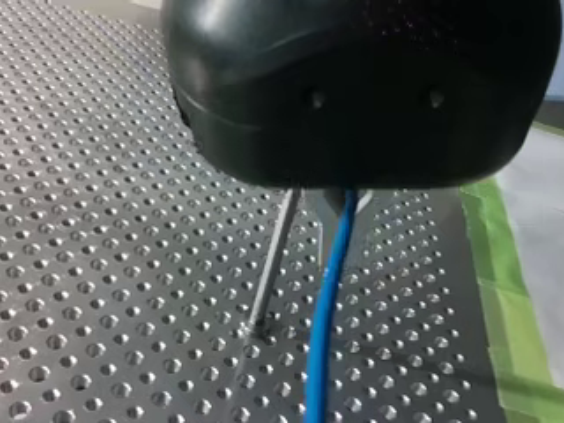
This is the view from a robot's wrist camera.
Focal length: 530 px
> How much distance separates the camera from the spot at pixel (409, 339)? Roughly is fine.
34cm.
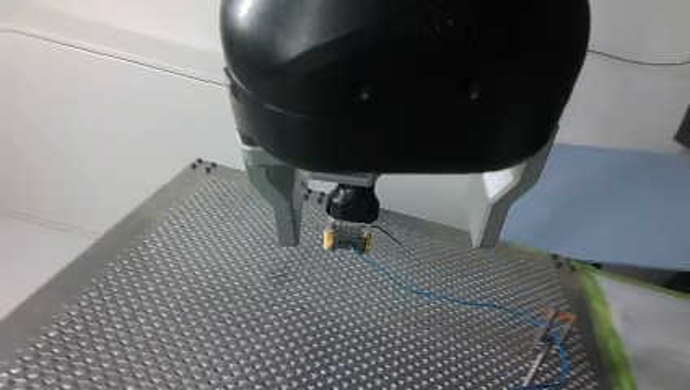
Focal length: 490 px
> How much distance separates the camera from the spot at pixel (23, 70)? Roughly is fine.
150cm.
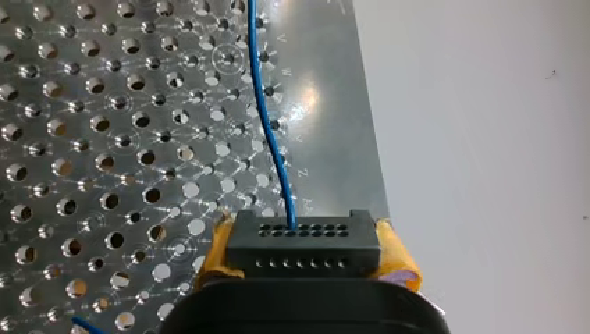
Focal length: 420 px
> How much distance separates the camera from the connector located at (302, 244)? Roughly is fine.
11cm.
